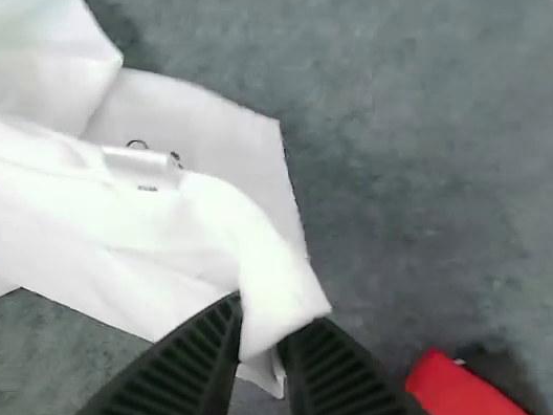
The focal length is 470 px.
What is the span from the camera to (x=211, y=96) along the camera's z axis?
0.272m

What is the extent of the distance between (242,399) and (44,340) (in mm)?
119

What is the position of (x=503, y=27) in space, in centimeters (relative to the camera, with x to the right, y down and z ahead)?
(15.8, -12.5, 32.8)

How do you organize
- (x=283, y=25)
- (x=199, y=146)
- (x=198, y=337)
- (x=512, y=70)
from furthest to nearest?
(x=512, y=70)
(x=283, y=25)
(x=199, y=146)
(x=198, y=337)

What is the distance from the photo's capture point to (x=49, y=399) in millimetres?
266

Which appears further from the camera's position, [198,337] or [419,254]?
[419,254]

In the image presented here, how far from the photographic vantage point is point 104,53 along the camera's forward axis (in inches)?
9.38

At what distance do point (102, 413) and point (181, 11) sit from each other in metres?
0.244

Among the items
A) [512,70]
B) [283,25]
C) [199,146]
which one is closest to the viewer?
[199,146]

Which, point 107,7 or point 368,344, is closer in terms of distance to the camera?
point 107,7

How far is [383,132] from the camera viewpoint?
30.9cm

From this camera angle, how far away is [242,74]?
0.939ft

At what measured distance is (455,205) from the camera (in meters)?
0.323

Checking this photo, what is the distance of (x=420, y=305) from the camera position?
0.319 meters

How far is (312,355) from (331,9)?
24.8cm

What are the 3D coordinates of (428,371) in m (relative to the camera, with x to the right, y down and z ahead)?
(0.097, 0.104, 0.293)

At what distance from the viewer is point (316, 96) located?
298mm

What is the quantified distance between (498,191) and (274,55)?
0.599ft

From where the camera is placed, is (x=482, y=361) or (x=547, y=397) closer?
(x=482, y=361)

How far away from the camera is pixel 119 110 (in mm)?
260

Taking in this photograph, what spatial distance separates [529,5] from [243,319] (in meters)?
0.330

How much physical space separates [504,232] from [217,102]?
221 mm

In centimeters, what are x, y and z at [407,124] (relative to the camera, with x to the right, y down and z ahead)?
(8.7, -5.5, 31.3)
